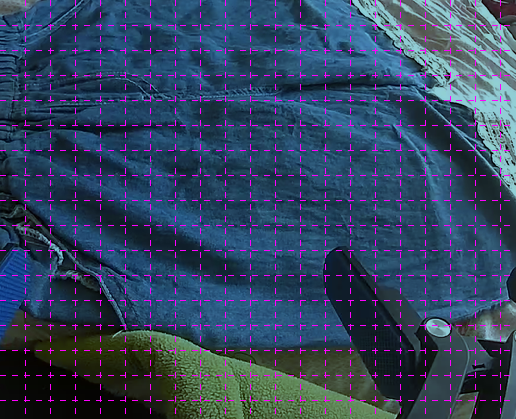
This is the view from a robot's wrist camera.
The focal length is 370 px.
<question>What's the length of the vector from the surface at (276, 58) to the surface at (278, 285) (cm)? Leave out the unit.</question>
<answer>18.6</answer>
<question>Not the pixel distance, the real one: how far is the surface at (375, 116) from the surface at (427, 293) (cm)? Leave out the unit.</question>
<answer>14.6</answer>
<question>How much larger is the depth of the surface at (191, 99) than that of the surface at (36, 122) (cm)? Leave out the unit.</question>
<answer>4.4</answer>
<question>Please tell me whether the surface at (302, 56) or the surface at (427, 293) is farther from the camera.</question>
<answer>surface at (302, 56)</answer>
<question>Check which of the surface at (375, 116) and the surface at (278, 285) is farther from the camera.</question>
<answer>surface at (375, 116)</answer>
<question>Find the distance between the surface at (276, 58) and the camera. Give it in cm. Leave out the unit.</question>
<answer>28.4</answer>
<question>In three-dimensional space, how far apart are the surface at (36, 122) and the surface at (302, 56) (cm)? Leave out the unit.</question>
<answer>22.0</answer>
